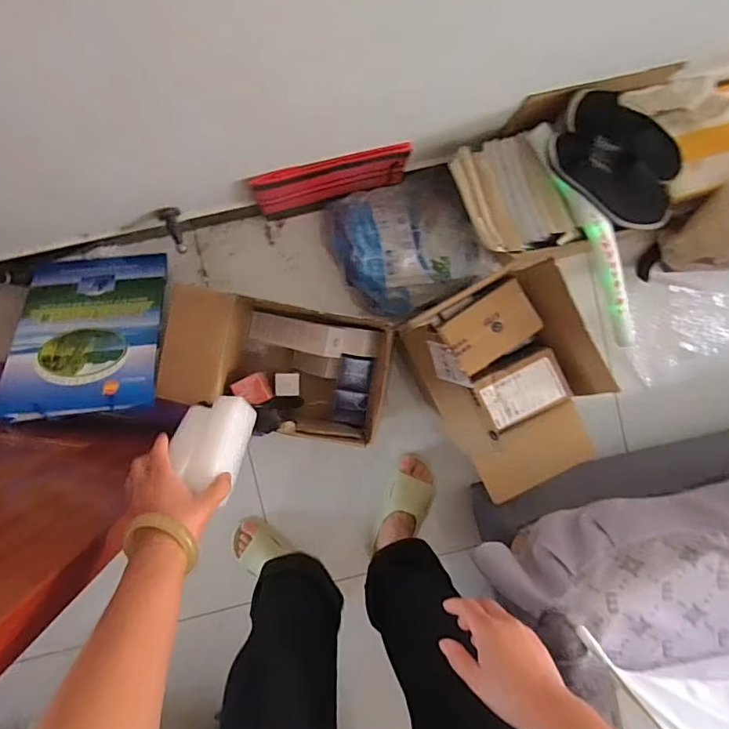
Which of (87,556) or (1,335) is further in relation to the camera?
(1,335)

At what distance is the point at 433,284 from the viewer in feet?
3.269

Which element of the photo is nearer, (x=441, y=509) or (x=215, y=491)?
(x=215, y=491)

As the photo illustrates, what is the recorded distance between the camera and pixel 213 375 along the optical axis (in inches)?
33.79

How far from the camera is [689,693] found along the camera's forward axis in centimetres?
63.3

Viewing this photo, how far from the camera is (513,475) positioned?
0.899 m

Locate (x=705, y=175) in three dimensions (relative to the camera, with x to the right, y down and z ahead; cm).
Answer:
(60.3, -33.4, 89.2)

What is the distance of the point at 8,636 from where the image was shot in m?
0.354

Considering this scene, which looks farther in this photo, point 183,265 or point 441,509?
point 441,509

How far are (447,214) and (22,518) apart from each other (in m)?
0.842

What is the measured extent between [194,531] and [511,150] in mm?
777

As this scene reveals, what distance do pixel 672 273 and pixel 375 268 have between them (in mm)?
657

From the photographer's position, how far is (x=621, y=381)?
1.113m

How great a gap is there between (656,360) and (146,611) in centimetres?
111.3

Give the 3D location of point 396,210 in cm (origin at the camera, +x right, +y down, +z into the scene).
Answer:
(6.2, -30.4, 98.2)

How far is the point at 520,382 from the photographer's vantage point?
0.860m

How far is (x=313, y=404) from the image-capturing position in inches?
42.70

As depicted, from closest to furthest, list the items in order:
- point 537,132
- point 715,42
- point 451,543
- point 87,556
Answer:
point 87,556, point 537,132, point 715,42, point 451,543

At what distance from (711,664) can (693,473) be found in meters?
0.283

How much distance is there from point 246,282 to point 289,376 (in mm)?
246

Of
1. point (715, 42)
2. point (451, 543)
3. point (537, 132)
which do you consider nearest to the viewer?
point (537, 132)

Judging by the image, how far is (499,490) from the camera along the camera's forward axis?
89.7 centimetres

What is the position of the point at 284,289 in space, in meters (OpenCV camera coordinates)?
(-0.170, -0.159, 1.052)
